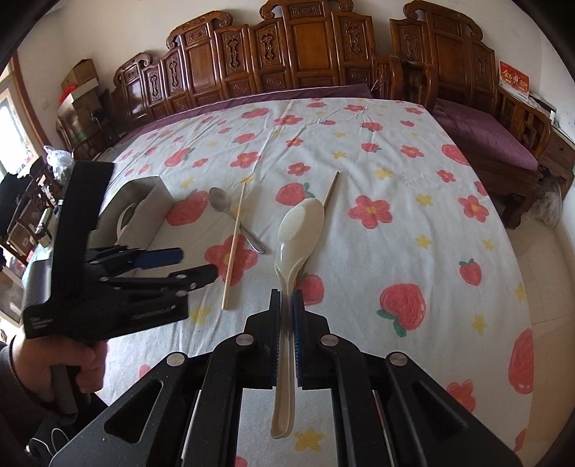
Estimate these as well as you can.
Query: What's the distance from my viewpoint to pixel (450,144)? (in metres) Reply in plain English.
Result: Pixel (450,144) lies at roughly 0.333 metres from the camera.
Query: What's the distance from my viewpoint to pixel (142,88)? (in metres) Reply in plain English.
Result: Pixel (142,88) lies at roughly 1.140 metres from the camera.
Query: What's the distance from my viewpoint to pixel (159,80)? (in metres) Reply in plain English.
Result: Pixel (159,80) lies at roughly 1.093 metres from the camera.
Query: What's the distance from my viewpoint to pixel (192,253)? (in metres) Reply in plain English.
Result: Pixel (192,253) lies at roughly 0.267 metres from the camera.
